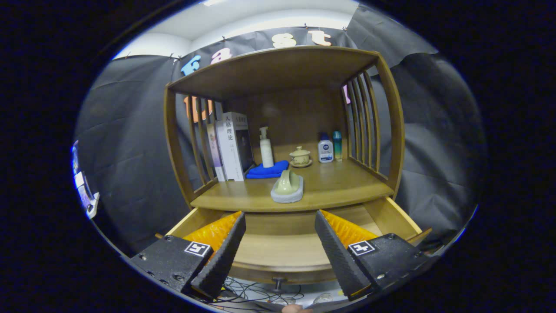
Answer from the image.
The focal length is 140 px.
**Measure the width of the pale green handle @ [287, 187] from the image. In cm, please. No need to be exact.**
7 cm

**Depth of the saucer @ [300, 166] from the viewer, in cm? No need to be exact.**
53 cm

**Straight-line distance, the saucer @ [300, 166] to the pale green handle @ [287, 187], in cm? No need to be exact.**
25 cm

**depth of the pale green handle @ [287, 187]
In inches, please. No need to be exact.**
12 in

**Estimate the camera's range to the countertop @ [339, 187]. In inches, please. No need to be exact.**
13 in

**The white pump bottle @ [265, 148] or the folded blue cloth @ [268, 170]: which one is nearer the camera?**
the folded blue cloth

